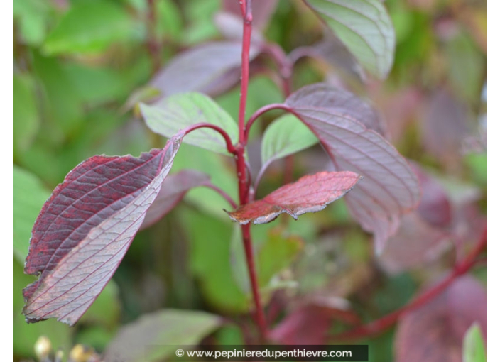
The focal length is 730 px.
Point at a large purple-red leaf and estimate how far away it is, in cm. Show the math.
Pixel: (89, 230)
Opposite edges: (28, 321), (176, 136)
Size in the image = √((176 - 28)² + (321 - 136)²) = 237 px
Actual size ≈ 8.1 cm
Depth = focal length · actual size / size in the image = 730 · 8.1 / 237 = 24.9 cm
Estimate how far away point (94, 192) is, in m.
0.255
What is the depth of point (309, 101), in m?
0.303
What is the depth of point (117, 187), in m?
0.256
